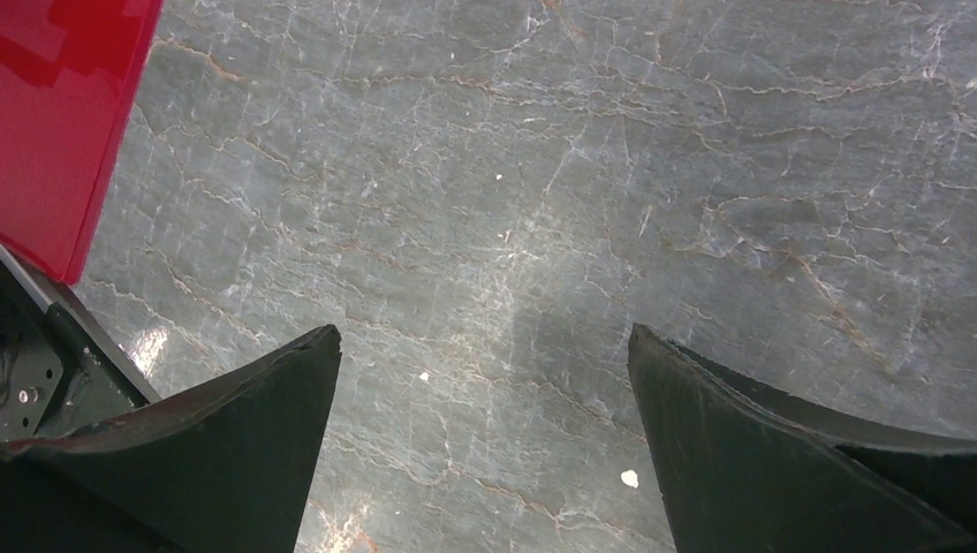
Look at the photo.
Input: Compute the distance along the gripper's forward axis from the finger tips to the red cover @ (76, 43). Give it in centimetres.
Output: 25.3 cm
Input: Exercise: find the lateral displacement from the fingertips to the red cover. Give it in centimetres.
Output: left 27.6 cm
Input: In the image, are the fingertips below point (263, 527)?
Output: no
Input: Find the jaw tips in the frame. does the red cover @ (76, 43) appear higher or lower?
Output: higher
